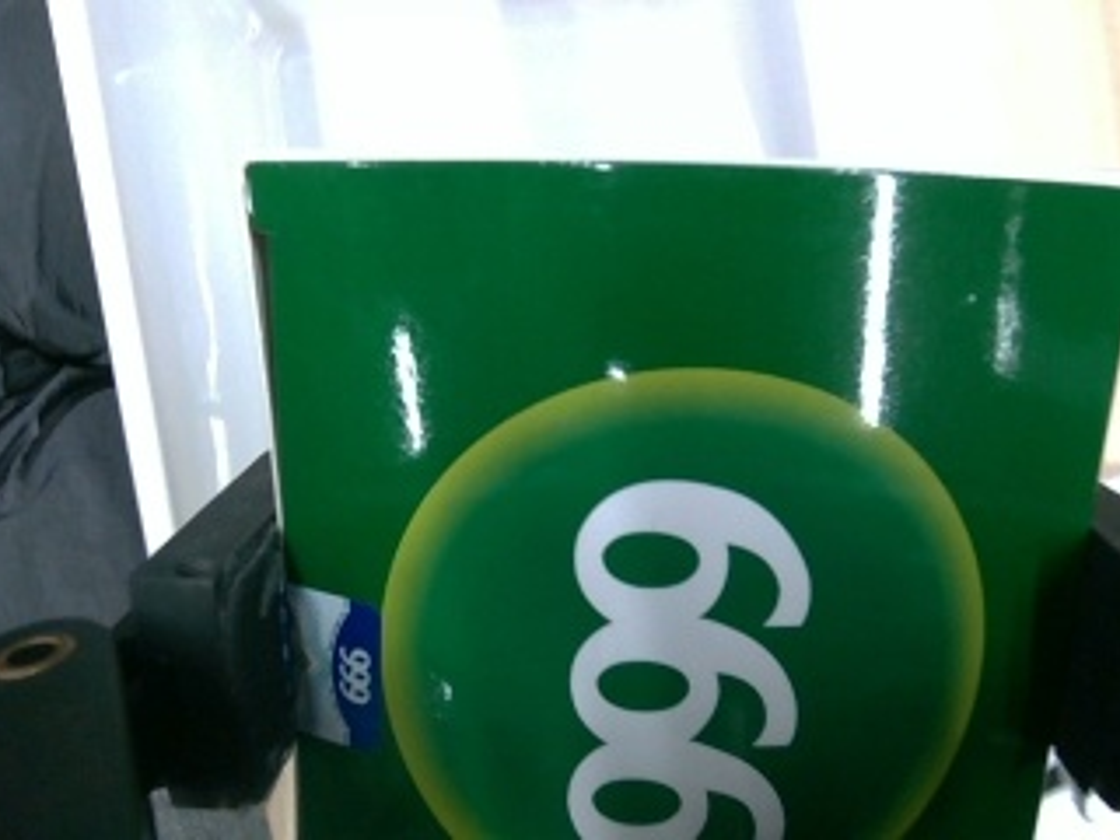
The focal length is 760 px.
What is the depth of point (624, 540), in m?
0.068
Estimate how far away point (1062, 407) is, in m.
0.068
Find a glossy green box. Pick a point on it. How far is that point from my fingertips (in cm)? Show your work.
Where the fingertips would meet: at (640, 463), depth ≈ 11.2 cm
Glossy green box: at (691, 400), depth ≈ 6.6 cm
Forward = object depth - fingertip depth = 6.6 - 11.2 = -4.6 cm
Right of the fingertips ≈ 0.1 cm
Down from the fingertips ≈ -0.8 cm
Distance = sqrt(forward^2 + right^2 + down^2) = sqrt((-4.6)^2 + 0.1^2 + (-0.8)^2) = 4.7 cm
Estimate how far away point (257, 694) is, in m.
0.071
